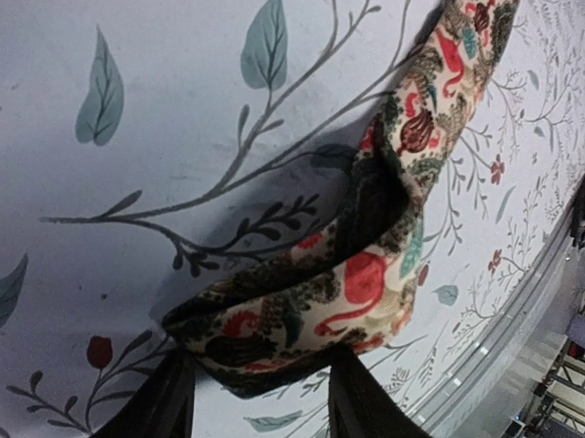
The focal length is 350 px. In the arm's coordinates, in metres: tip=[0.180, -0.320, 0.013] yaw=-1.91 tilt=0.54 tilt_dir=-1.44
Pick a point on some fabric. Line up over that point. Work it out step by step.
Fabric: at (258, 328)
Where the gripper would land: (260, 364)
Gap right in the image ≈ -0.003 m
Gap up in the image ≈ 0.018 m
Image right, in the arm's axes = (cos(yaw), sin(yaw)) = (cos(-1.91), sin(-1.91)) = (-0.333, -0.943)
Image up, in the arm's axes = (-sin(yaw), cos(yaw)) = (0.943, -0.333)
Move = gap right * image right + gap up * image up = -0.003 * (-0.333, -0.943) + 0.018 * (0.943, -0.333) = (0.018, -0.003) m
Target = tip + move = (0.180, -0.320) + (0.018, -0.003) = (0.198, -0.323) m
Length of the move = sqrt(0.018^2 + (-0.003)^2) = 0.018 m
Lined up to begin with (within 0.02 m)? 0.018 < 0.02, so yes
